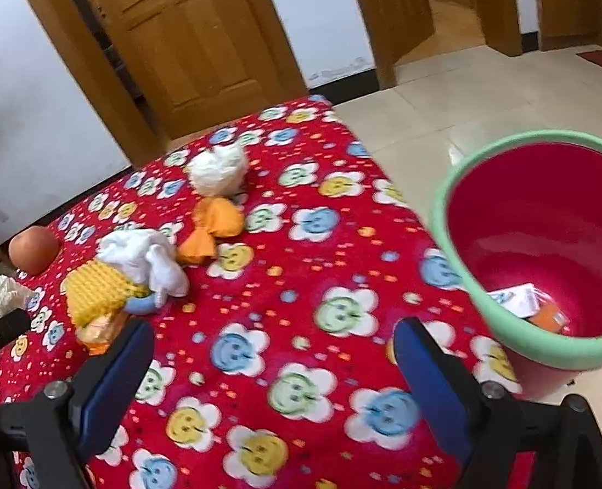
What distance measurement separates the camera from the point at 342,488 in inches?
5.47

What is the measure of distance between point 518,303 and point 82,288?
517 millimetres

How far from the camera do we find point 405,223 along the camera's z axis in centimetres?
24.1

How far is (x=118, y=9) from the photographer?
4.082ft

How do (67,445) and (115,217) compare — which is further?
(115,217)

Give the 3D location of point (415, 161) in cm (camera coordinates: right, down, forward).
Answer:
(41.3, -29.2, 112.9)

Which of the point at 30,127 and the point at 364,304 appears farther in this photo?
the point at 30,127

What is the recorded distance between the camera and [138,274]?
236 mm

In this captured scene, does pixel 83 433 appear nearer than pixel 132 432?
Yes

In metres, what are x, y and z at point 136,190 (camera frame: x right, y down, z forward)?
(-0.224, -0.074, 0.418)

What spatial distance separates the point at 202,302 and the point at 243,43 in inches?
62.51

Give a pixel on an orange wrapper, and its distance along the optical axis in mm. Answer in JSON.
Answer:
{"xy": [211, 227], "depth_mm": 282}

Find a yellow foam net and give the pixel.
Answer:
[101,290]

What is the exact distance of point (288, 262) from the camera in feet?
0.822

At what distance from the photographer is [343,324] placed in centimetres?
20.4

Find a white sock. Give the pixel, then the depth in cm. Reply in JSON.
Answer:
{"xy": [148, 258], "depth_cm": 23.2}

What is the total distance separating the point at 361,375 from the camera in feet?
0.588

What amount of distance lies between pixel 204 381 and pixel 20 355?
0.878 ft

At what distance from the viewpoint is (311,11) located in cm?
120.3

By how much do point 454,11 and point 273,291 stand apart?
3110 millimetres
